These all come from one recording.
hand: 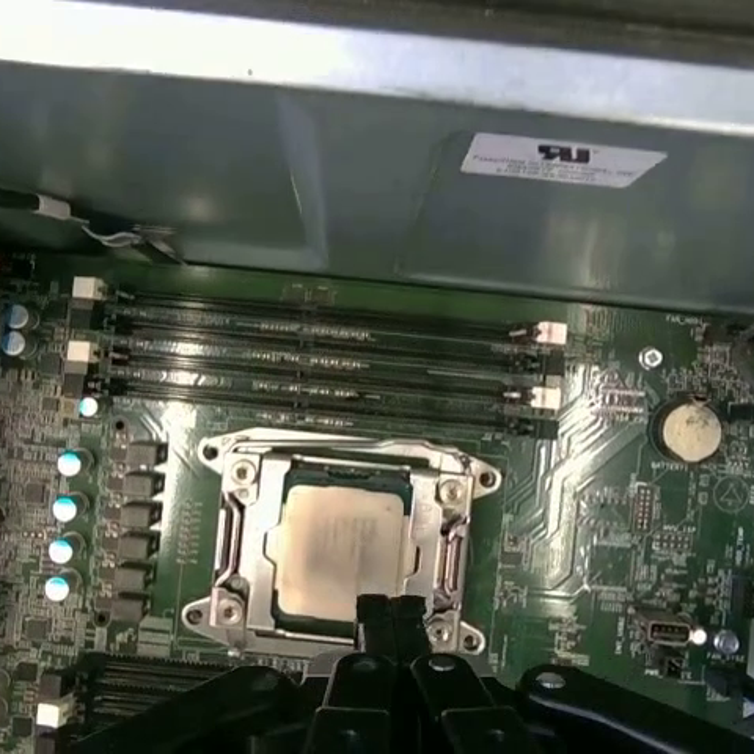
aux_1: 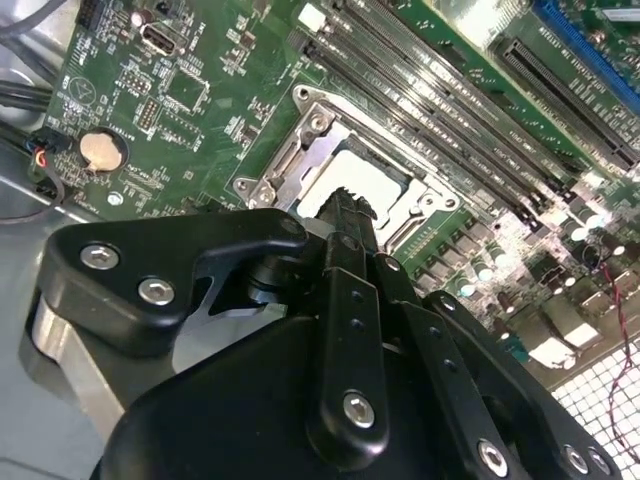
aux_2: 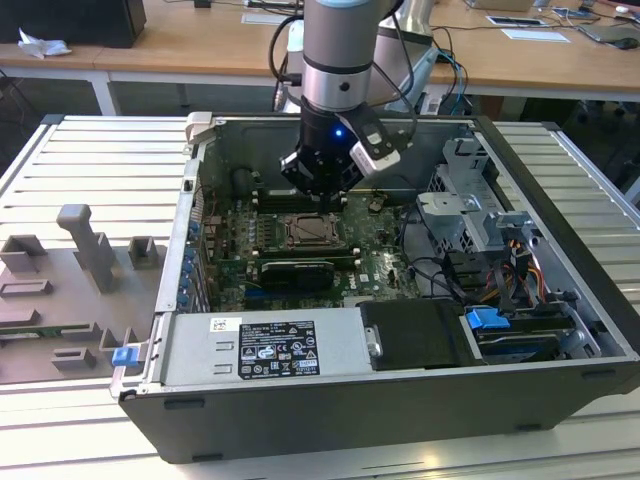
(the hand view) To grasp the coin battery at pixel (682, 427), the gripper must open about 2.3 centimetres.
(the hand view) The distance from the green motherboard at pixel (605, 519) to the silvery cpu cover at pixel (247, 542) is 12.1 centimetres.
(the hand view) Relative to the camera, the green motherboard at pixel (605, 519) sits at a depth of 21.2 centimetres.
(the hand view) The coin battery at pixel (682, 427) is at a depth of 20.7 centimetres.
